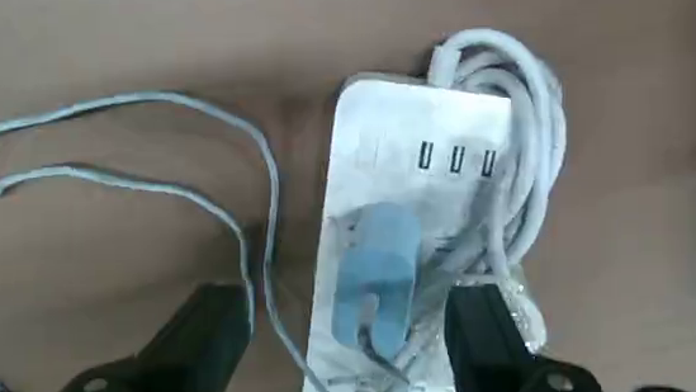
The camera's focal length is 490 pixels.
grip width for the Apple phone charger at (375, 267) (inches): 1.1
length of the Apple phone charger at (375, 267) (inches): 2.2
